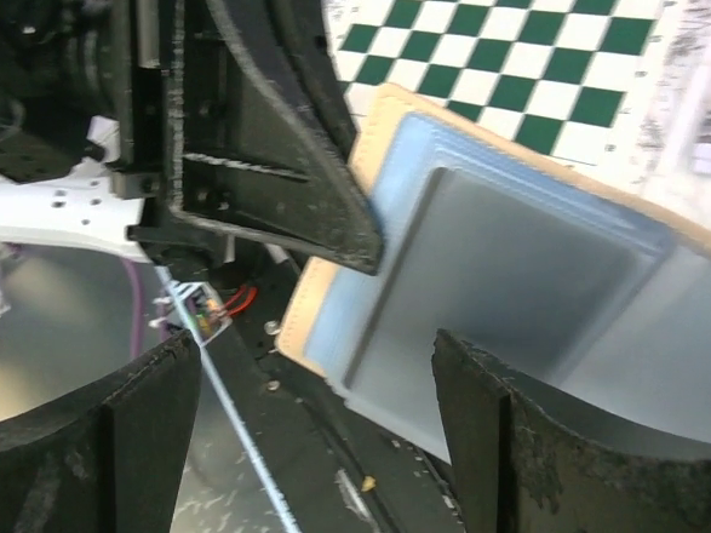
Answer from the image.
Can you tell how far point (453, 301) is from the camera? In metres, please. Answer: 0.147 metres
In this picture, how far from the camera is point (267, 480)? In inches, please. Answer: 17.6 inches
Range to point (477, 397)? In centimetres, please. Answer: 10.9 centimetres
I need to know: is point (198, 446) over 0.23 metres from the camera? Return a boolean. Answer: True
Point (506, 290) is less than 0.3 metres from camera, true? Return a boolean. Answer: True
